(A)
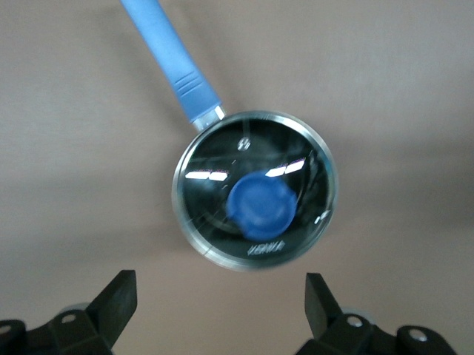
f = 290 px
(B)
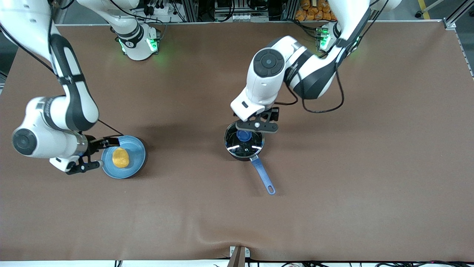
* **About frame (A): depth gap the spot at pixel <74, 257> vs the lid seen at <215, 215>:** 4 inches.
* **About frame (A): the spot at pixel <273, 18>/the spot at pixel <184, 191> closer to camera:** The spot at pixel <184, 191>.
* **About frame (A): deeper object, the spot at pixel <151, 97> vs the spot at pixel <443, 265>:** The spot at pixel <443, 265>.
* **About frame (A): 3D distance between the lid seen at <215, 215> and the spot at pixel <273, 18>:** 10 inches.
